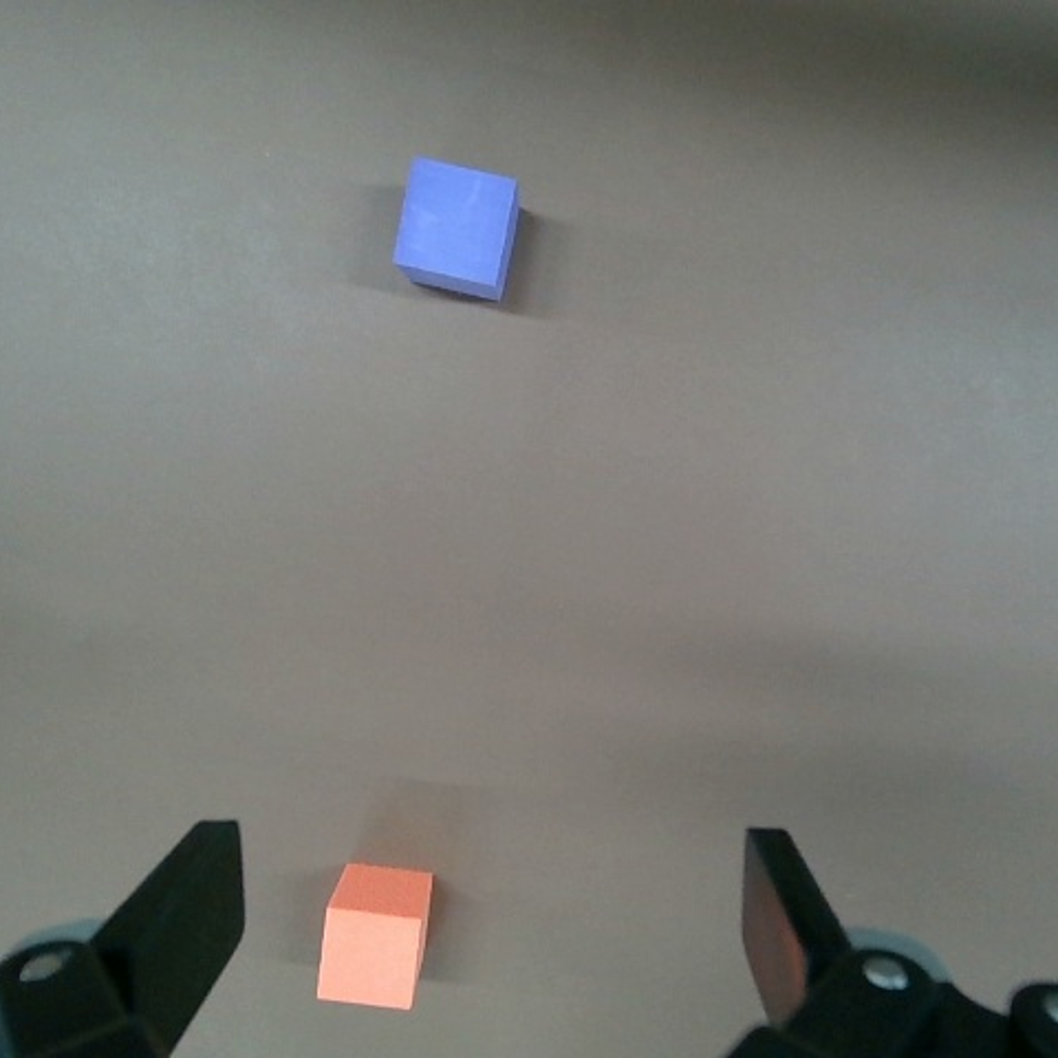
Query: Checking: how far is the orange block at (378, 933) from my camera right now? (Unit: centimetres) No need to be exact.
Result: ~53 cm
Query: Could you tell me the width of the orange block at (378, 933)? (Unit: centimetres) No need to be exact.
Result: ~7 cm
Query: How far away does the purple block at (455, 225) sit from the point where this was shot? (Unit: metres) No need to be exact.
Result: ~0.48 m
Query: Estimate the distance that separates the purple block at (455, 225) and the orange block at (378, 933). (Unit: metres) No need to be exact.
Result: ~0.43 m
